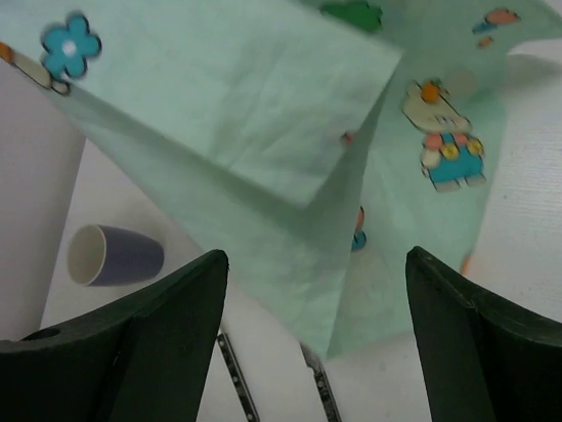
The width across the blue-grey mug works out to 7.4 centimetres.
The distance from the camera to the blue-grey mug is 49.5 centimetres.
